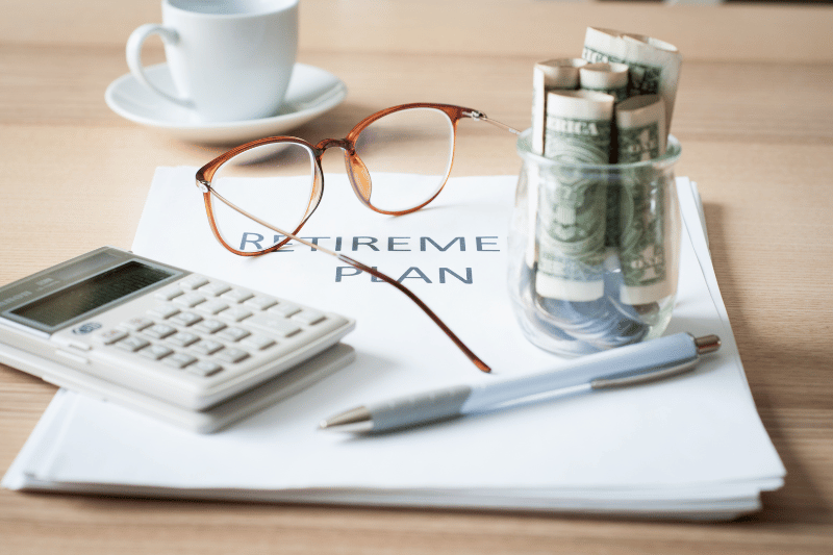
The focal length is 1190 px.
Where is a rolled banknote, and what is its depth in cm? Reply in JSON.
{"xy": [644, 201], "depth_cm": 37.4}
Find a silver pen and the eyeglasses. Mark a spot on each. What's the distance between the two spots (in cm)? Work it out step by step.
Silver pen: pixel (537, 383), depth: about 37.0 cm
Eyeglasses: pixel (296, 181), depth: about 53.7 cm
Difference in the image plane: about 12.0 cm
Depth difference = 53.7 - 37.0 = 16.7 cm
Distance = sqrt(difference in the image plane^2 + depth difference^2) = sqrt(12.0^2 + 16.7^2) = 20.6 cm
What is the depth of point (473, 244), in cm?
48.7
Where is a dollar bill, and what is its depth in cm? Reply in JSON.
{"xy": [573, 197], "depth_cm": 37.0}
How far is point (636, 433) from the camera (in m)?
0.359
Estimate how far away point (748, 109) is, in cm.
66.8
